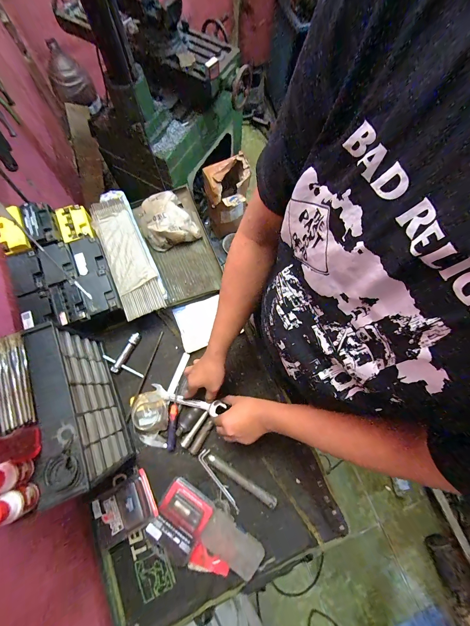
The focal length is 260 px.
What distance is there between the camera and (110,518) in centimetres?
55.4

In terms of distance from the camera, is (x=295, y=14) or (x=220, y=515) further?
(x=295, y=14)

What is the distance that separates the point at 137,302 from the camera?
634 millimetres

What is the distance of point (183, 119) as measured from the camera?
3.596 ft

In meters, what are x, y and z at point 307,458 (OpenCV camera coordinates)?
(0.172, 0.343, 0.607)

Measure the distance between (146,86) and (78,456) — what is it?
125.1cm

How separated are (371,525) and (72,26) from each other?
8.525ft

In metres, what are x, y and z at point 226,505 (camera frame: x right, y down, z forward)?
(-0.019, 0.435, 0.580)

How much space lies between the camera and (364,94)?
149.7cm

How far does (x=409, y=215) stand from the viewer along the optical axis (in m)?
0.194

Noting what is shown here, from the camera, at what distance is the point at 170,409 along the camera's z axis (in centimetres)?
61.6

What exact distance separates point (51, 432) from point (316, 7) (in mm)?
1871

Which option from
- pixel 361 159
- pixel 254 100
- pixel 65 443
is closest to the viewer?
pixel 361 159

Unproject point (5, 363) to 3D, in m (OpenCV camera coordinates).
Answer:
(-0.385, 0.085, 0.433)

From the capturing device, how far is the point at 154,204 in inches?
29.24

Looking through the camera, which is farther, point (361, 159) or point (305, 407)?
point (305, 407)

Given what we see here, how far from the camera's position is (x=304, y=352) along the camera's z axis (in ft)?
1.164

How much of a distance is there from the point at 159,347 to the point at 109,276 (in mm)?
215

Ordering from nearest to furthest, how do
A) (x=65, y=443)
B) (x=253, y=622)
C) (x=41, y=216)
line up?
(x=65, y=443) < (x=41, y=216) < (x=253, y=622)

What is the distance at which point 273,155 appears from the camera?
1.806 meters

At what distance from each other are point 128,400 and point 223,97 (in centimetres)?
122.5

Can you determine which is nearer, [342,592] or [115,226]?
[115,226]

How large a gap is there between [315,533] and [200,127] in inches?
56.58
